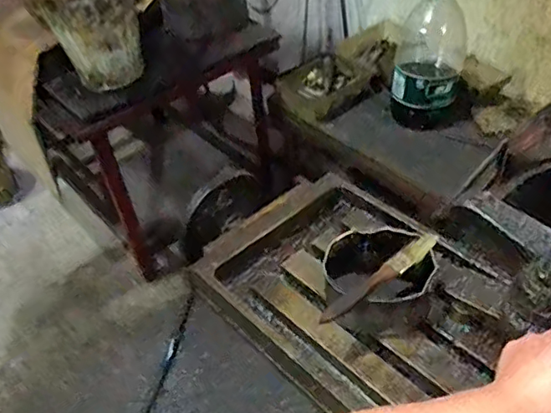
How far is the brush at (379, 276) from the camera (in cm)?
51.1
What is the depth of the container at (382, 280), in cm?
55.0
